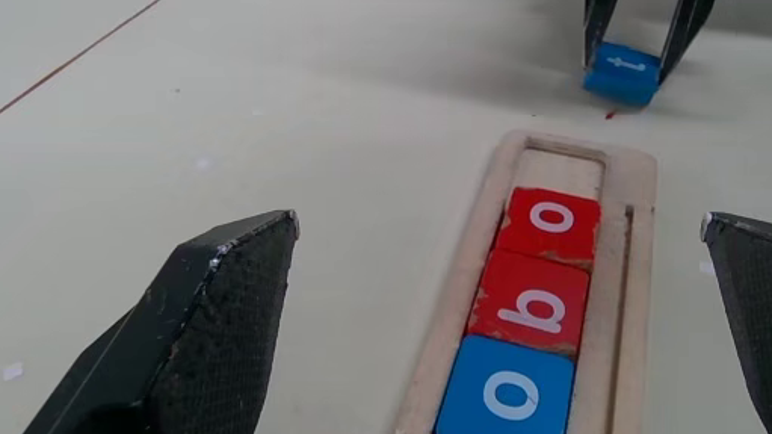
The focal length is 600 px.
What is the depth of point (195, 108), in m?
0.254
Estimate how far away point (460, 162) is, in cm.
23.4
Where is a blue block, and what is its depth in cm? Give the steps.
Pixel: (509, 392)
Edges: (449, 383), (567, 415)
Span in the image = sqrt((567 - 449)^2 + (415 - 383)^2) = 122 px
Real span ≈ 3.1 cm
Depth = focal length * real span / span in the image = 600 * 3.1 / 122 = 15.2 cm
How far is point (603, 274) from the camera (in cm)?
19.1
